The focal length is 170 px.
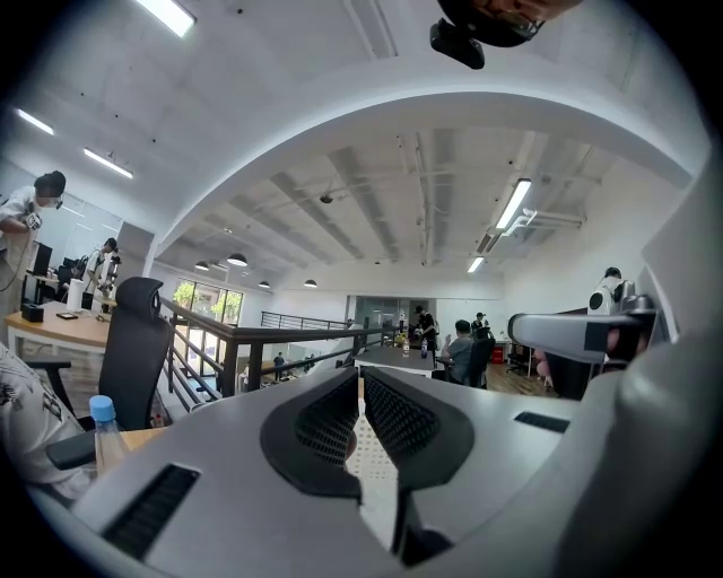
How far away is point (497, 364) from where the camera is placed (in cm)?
416.1

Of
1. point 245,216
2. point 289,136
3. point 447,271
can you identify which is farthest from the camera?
point 447,271

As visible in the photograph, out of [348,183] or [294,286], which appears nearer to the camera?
[348,183]

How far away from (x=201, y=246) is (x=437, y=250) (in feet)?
28.218

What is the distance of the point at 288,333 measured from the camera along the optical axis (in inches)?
39.41

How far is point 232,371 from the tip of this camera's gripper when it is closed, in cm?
90.6

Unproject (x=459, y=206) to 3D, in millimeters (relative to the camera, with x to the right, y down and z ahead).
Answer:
(2018, -1614, 3001)

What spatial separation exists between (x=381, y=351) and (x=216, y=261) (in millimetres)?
7117

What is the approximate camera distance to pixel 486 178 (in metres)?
2.182

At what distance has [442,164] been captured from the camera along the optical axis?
2.185 meters

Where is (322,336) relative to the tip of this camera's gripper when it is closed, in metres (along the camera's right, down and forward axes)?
(-0.304, 0.360, 1.205)

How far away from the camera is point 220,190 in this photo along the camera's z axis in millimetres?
1265

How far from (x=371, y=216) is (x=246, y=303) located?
19.029 ft

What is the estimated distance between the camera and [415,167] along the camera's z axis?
233.6 cm

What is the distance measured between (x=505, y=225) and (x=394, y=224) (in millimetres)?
2547

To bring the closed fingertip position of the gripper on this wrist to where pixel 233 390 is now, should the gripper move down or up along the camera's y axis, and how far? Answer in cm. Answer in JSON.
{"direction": "down", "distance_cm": 45.7}

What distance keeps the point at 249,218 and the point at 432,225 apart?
489.4 cm

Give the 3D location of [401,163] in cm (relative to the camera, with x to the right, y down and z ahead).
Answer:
(68.9, -201.2, 241.5)

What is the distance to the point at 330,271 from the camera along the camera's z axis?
21.987ft

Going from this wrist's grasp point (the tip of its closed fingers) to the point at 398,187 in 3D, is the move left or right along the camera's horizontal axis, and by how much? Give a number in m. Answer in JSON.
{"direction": "right", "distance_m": 0.736}

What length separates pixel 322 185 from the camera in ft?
10.555

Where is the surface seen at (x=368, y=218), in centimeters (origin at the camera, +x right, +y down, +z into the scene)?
(22.2, -161.7, 395.5)

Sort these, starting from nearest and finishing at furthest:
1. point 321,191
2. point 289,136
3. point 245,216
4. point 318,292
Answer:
point 289,136
point 321,191
point 245,216
point 318,292

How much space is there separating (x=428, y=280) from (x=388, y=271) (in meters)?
1.447

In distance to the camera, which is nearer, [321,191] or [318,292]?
[321,191]

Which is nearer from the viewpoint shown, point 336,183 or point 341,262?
point 336,183

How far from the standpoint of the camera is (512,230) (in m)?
2.345
